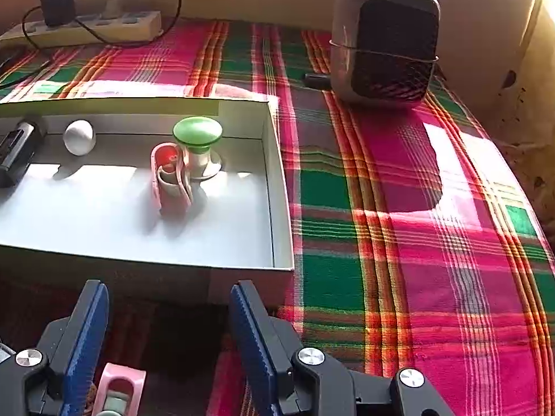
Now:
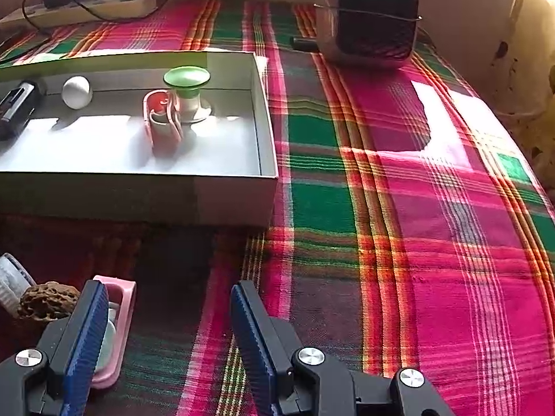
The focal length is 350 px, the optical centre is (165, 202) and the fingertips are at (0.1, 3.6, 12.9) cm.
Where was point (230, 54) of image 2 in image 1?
[243, 102]
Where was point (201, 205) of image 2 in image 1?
[212, 286]
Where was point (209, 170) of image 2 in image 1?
[222, 251]
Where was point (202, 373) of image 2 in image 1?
out of view
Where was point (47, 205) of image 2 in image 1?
[48, 274]
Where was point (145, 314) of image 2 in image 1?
[155, 402]
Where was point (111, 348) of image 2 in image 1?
out of view
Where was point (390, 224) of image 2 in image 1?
[398, 298]
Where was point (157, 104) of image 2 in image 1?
[166, 160]
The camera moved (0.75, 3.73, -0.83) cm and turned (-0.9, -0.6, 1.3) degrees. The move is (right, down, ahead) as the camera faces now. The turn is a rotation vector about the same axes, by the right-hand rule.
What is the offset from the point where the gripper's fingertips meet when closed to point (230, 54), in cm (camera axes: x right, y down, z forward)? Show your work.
In image 1: (243, 102)
Lens distortion: too large to triangulate
Depth by eye ≈ 25.5 cm
Right of the camera ≈ 5.2 cm
Down from the camera ≈ -11.7 cm
From the fingertips = (right, down, depth) − fingertips = (5.2, -11.7, 25.5) − (0.1, 3.6, 12.9) = (5.1, -15.3, 12.6) cm
If I closed now, would that point be between the fingertips? no
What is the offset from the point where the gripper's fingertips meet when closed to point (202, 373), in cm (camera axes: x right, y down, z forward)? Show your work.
In image 1: out of view, so can't triangulate
Depth by eye ≈ 13.2 cm
Right of the camera ≈ 1.5 cm
Down from the camera ≈ 7.1 cm
From the fingertips = (right, down, depth) − fingertips = (1.5, 7.1, 13.2) − (0.1, 3.6, 12.9) = (1.4, 3.5, 0.3) cm
If I closed now, would that point be between the fingertips? no
